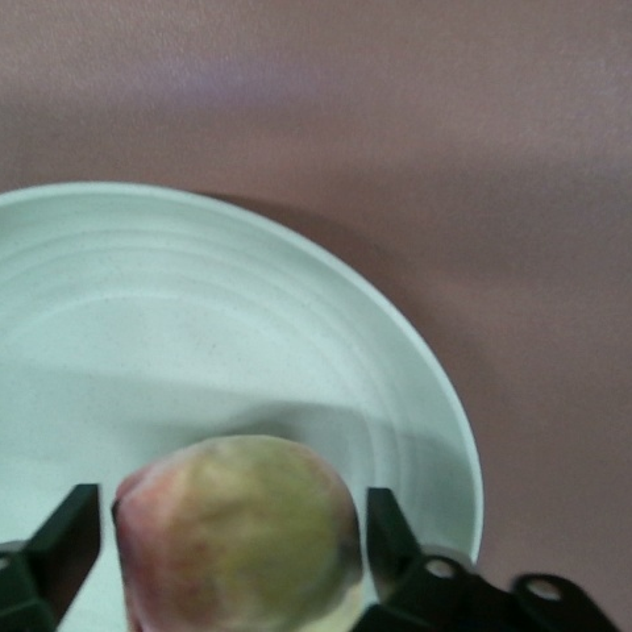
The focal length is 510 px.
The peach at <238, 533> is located 1.2 inches from the end effector's fingertips.
